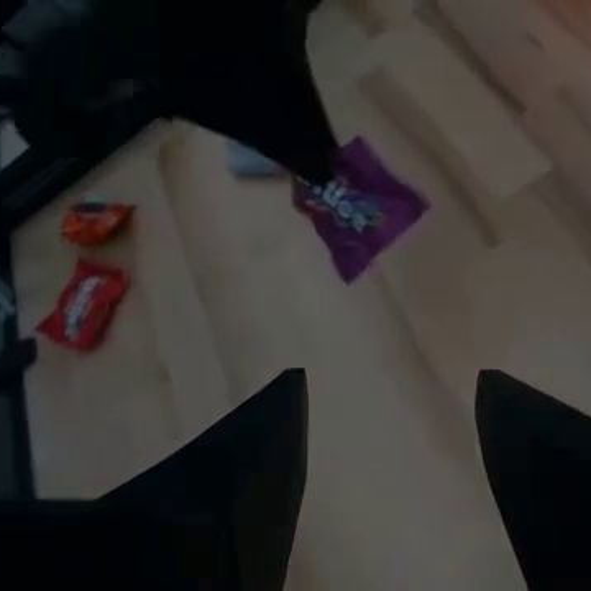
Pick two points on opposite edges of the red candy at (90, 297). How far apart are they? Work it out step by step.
True size ≈ 7.9 cm
Edges: (62, 344), (110, 267)
Apparent size = √((110 - 62)² + (344 - 267)²) = 91 px
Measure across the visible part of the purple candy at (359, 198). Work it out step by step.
True size ≈ 4.6 cm
Edges: (320, 235), (388, 172)
Apparent size = √((388 - 320)² + (235 - 172)²) = 93 px
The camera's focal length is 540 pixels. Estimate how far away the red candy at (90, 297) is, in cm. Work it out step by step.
Depth = focal length × true size / apparent size = 540 × 7.9 / 91 = 46.9 cm
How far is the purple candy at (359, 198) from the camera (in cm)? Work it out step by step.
Depth = focal length × true size / apparent size = 540 × 4.6 / 93 = 26.7 cm
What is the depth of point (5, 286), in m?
0.54
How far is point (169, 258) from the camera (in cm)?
46.3
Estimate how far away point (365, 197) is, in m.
0.25
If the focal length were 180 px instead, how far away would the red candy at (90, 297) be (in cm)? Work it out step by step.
Depth = focal length × true size / apparent size = 180 × 7.9 / 91 = 15.6 cm
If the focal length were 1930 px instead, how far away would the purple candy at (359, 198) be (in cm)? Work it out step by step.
Depth = focal length × true size / apparent size = 1930 × 4.6 / 93 = 95.5 cm
